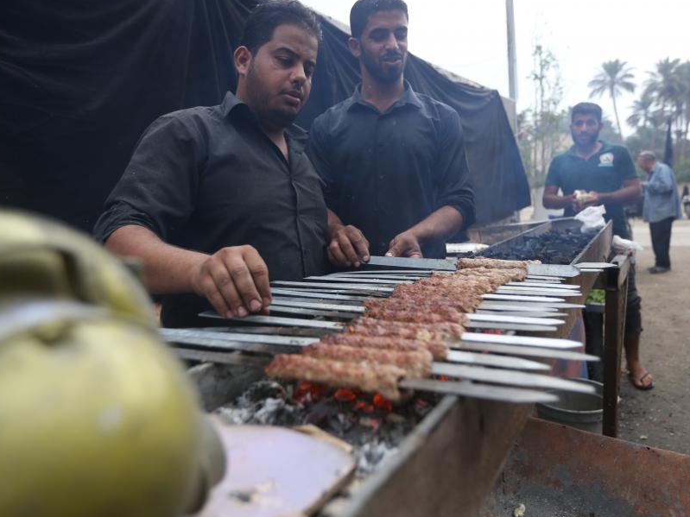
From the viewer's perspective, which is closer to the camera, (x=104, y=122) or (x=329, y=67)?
(x=104, y=122)

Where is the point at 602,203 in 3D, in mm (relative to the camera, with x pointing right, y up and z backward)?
(3521, 757, -6463)

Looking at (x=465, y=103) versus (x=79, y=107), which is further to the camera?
(x=465, y=103)

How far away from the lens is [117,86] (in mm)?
3689

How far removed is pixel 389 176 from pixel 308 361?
304 centimetres

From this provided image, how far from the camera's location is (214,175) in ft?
8.62

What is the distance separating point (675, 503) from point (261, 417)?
250 centimetres

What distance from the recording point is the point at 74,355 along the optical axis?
51cm

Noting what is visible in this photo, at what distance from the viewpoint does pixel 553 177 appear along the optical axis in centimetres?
718

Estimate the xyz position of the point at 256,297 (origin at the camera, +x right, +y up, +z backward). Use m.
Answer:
(-0.33, -0.14, -1.79)

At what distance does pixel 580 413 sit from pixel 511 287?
2.13 meters

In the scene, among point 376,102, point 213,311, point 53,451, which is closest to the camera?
point 53,451

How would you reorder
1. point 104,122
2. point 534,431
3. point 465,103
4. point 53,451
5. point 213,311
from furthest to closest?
point 465,103 > point 104,122 > point 534,431 > point 213,311 > point 53,451

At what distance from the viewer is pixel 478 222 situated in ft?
34.1

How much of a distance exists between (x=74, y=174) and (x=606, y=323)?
4.18 m

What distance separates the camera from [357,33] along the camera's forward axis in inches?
167

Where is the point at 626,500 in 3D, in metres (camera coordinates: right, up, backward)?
(1.61, -1.38, -2.71)

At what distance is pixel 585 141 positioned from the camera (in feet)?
22.5

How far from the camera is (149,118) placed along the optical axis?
13.0 feet

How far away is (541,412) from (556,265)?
1.83m

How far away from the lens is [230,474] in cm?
98

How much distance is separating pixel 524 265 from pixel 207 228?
185cm

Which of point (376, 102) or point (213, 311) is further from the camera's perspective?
point (376, 102)
